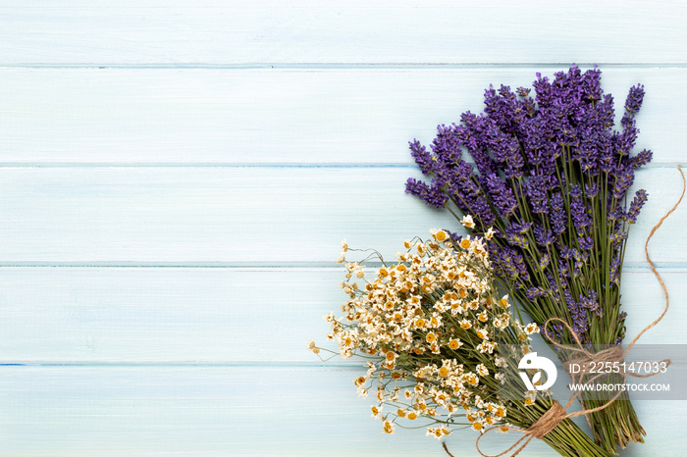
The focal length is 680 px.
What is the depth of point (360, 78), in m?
0.636
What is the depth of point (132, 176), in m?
0.635
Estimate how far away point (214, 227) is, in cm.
63.4
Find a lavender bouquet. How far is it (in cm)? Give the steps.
Position in the image: (551, 207)
Edge pixels: (506, 86), (624, 445)
Size in the image = √((624 − 506)² + (445 − 86)²) = 378 px
True size ≈ 33.0 cm
Depth = focal length × true size ÷ size in the image = 680 × 33.0 ÷ 378 = 59.4 cm
